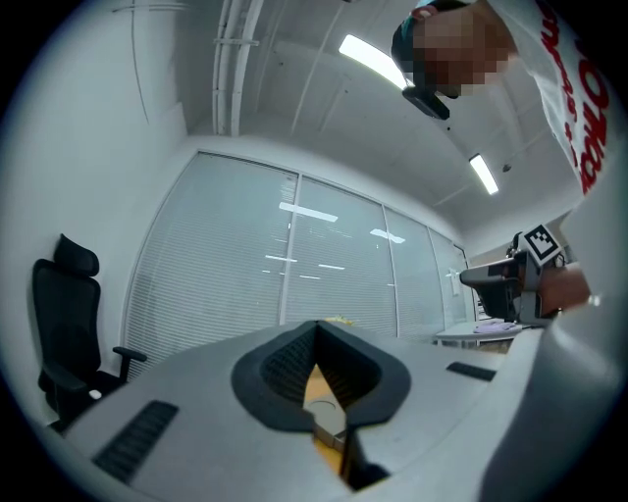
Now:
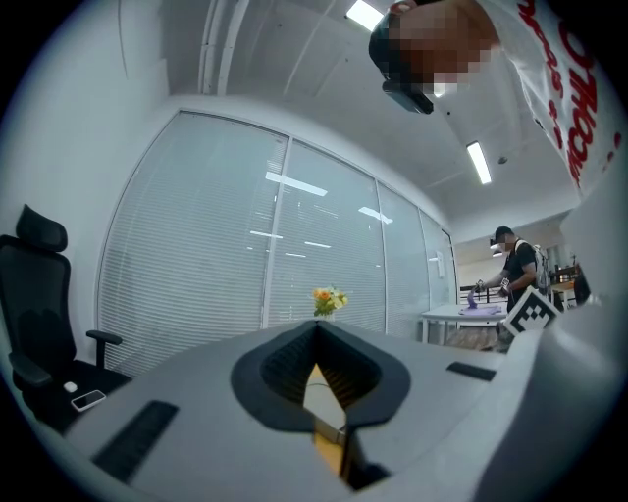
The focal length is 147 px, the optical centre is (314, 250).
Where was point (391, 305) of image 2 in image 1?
[401, 325]
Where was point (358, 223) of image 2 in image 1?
[370, 244]
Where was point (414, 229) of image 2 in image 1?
[425, 248]
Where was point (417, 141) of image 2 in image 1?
[423, 159]
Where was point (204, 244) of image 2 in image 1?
[226, 270]
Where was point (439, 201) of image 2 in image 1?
[450, 215]
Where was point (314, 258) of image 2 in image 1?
[325, 282]
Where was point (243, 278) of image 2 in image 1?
[260, 301]
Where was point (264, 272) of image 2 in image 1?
[279, 295]
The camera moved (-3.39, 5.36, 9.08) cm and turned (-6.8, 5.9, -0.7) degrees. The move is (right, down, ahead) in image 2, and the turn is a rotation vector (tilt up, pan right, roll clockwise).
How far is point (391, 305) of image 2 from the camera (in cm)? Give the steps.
Match in image 1: (401, 325)
Lens distortion: too large to triangulate
Estimated depth ≈ 126.5 cm
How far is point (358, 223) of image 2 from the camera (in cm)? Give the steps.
Match in image 1: (370, 244)
Lens distortion: small
Corrected for the turn = (370, 244) rotated by (6.8, -5.9, 0.7) degrees = (354, 227)
Shift in x = 354 − 358 = -4 px, too small to triangulate
Estimated depth ≈ 127.5 cm
